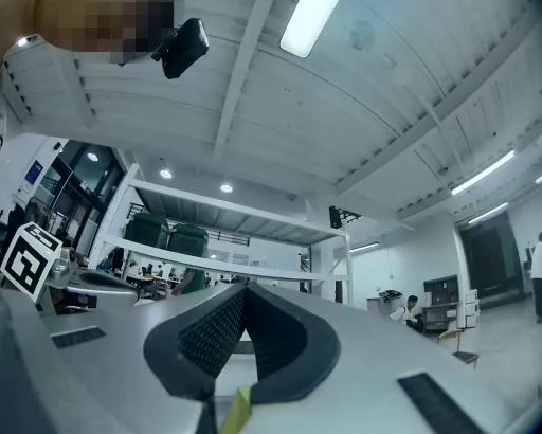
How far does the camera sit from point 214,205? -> 1074 mm.
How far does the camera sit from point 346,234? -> 1558 mm.
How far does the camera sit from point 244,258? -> 7192 mm.
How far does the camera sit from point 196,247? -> 1060 mm.
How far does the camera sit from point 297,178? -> 2303 mm.
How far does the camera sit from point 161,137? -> 1576 mm.
